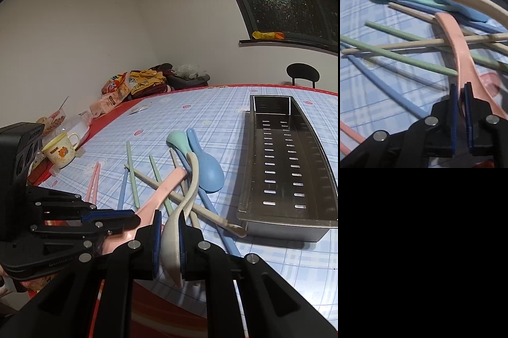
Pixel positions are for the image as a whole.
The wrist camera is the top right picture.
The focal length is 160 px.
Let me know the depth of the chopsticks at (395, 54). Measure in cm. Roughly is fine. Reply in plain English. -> As far as I can tell, the chopsticks at (395, 54) are 15 centimeters from the camera.
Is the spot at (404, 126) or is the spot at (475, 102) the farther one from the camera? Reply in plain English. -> Looking at the spot at (404, 126) and the spot at (475, 102), the one further back is the spot at (404, 126).
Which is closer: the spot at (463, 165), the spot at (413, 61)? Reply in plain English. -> Looking at the spot at (463, 165) and the spot at (413, 61), what sits nearer the lens is the spot at (463, 165).
